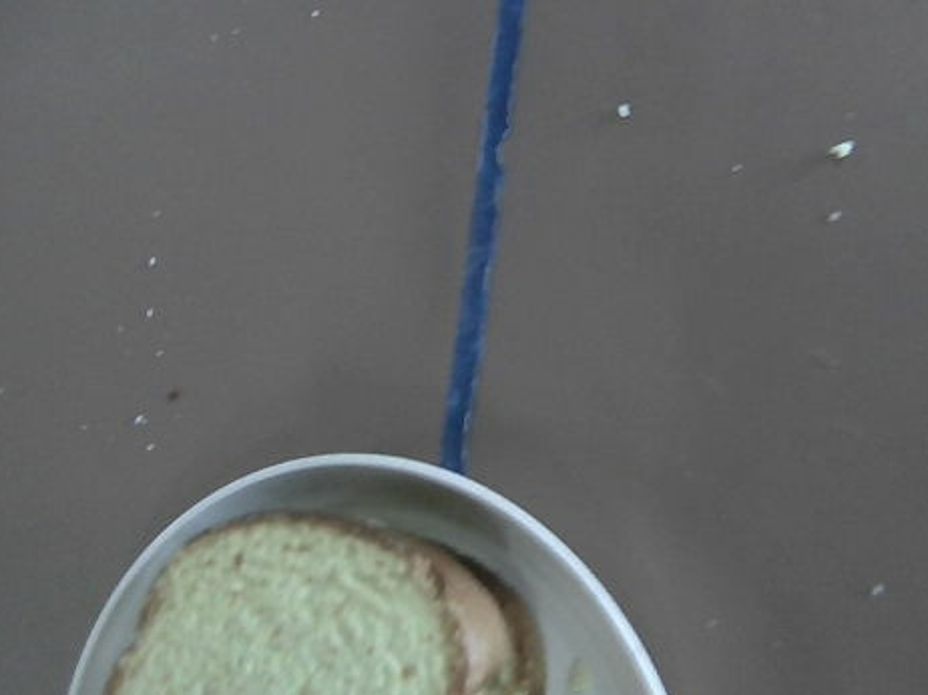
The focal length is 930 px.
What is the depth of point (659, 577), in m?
0.264
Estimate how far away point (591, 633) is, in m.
0.250
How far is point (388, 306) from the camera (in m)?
0.308
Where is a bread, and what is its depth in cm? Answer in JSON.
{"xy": [306, 639], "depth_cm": 23.7}
